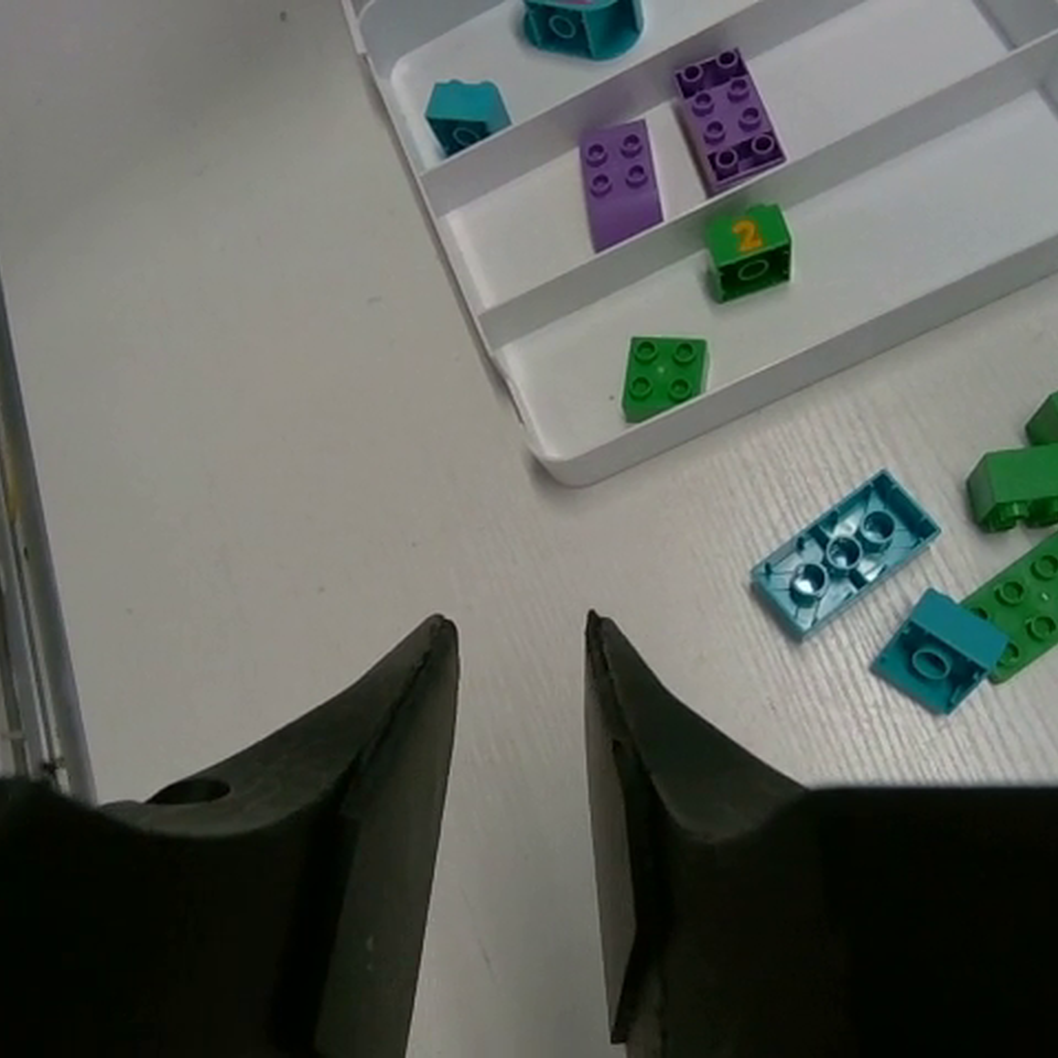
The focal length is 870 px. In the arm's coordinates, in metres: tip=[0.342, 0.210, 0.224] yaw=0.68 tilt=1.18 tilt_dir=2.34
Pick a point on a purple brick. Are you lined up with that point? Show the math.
Purple brick: at (622, 203)
Going straight down, the gripper lands at: (650, 727)
Error right in the picture ≈ -0.005 m
Error up in the picture ≈ 0.223 m
Picture right, in the arm's axes = (cos(yaw), sin(yaw)) = (cos(0.68), sin(0.68)) = (0.778, 0.629)
Picture up, in the arm's axes = (-sin(yaw), cos(yaw)) = (-0.629, 0.778)
Move = error right · picture right + error up · picture up = -0.005 · (0.778, 0.629) + 0.223 · (-0.629, 0.778) = (-0.144, 0.170) m
Target = tip + move = (0.342, 0.210) + (-0.144, 0.170) = (0.198, 0.380) m
Length of the move = √((-0.144)² + 0.170²) = 0.223 m
Lined up (within 0.02 m)? 0.223 ≥ 0.02, so no
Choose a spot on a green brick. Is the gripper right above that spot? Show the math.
Green brick: at (748, 243)
Going straight down, the gripper lands at: (650, 727)
Error right in the picture ≈ 0.047 m
Error up in the picture ≈ 0.187 m
Picture right, in the arm's axes = (cos(yaw), sin(yaw)) = (cos(0.68), sin(0.68)) = (0.778, 0.629)
Picture up, in the arm's axes = (-sin(yaw), cos(yaw)) = (-0.629, 0.778)
Move = error right · picture right + error up · picture up = 0.047 · (0.778, 0.629) + 0.187 · (-0.629, 0.778) = (-0.081, 0.175) m
Target = tip + move = (0.342, 0.210) + (-0.081, 0.175) = (0.261, 0.385) m
Length of the move = √((-0.081)² + 0.175²) = 0.193 m
Lined up (within 0.02 m)? 0.193 ≥ 0.02, so no
